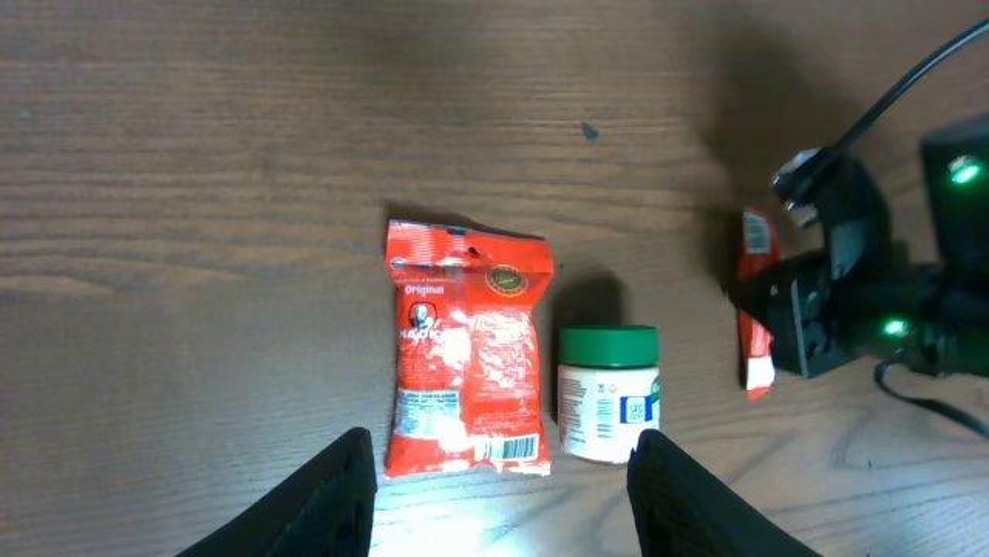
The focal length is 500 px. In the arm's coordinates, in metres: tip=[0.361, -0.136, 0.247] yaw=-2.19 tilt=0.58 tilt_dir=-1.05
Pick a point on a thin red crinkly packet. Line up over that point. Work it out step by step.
Thin red crinkly packet: at (472, 276)
Spot straight below the gripper: (399, 354)
Error right in the image ≈ 0.045 m
Error up in the image ≈ 0.051 m
Image right, in the arm's axes = (cos(yaw), sin(yaw)) = (cos(-2.19), sin(-2.19)) = (-0.580, -0.814)
Image up, in the arm's axes = (-sin(yaw), cos(yaw)) = (0.814, -0.580)
Move = error right × image right + error up × image up = 0.045 × (-0.580, -0.814) + 0.051 × (0.814, -0.580) = (0.015, -0.066) m
New position = tip + move = (0.361, -0.136) + (0.015, -0.066) = (0.376, -0.202) m
Distance to move = √(0.015² + (-0.066)²) = 0.068 m
Lined up before the move (within 0.02 m)? 0.068 ≥ 0.02, so no
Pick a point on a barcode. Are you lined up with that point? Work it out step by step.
Barcode: at (513, 447)
Spot straight below the gripper: (399, 354)
Error right in the image ≈ 0.074 m
Error up in the image ≈ -0.061 m
Image right, in the arm's axes = (cos(yaw), sin(yaw)) = (cos(-2.19), sin(-2.19)) = (-0.580, -0.814)
Image up, in the arm's axes = (-sin(yaw), cos(yaw)) = (0.814, -0.580)
Move = error right × image right + error up × image up = 0.074 × (-0.580, -0.814) + (-0.061) × (0.814, -0.580) = (-0.093, -0.025) m
New position = tip + move = (0.361, -0.136) + (-0.093, -0.025) = (0.268, -0.161) m
Distance to move = √((-0.093)² + (-0.025)²) = 0.096 m
Lined up (within 0.02 m)? 0.096 ≥ 0.02, so no
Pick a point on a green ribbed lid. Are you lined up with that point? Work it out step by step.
Green ribbed lid: at (595, 345)
Spot straight below the gripper: (399, 354)
Error right in the image ≈ 0.119 m
Error up in the image ≈ 0.007 m
Image right, in the arm's axes = (cos(yaw), sin(yaw)) = (cos(-2.19), sin(-2.19)) = (-0.580, -0.814)
Image up, in the arm's axes = (-sin(yaw), cos(yaw)) = (0.814, -0.580)
Move = error right × image right + error up × image up = 0.119 × (-0.580, -0.814) + 0.007 × (0.814, -0.580) = (-0.063, -0.101) m
New position = tip + move = (0.361, -0.136) + (-0.063, -0.101) = (0.298, -0.237) m
Distance to move = √((-0.063)² + (-0.101)²) = 0.119 m
Lined up (within 0.02 m)? 0.119 ≥ 0.02, so no
